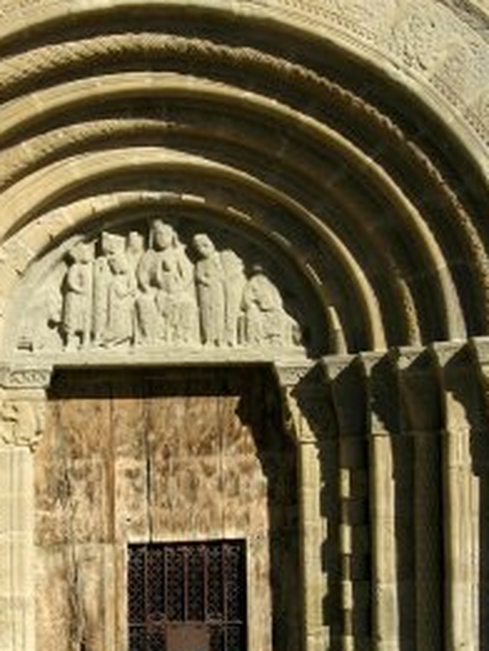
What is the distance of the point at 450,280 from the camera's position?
24.5ft

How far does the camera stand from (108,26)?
7472 mm

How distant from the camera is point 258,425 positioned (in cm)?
816

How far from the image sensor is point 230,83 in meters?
7.67

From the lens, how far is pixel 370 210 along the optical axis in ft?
25.3

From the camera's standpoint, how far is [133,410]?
8.10 metres

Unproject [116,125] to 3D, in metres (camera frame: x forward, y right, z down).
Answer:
(7.75, -0.66, -1.01)

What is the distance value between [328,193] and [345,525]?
67.2 inches

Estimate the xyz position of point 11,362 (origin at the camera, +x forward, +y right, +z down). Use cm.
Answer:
(781, -122, 19)

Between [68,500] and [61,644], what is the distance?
30.5 inches

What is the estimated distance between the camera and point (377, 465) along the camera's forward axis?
25.1 feet

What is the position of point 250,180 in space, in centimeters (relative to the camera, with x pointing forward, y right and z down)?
(789, 3, -74)

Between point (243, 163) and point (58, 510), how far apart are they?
2.07m

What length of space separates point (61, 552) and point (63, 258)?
157cm

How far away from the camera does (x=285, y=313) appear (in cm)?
807

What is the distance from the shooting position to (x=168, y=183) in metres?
7.97

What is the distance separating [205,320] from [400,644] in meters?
1.97

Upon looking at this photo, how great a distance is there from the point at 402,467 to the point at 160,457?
132 cm
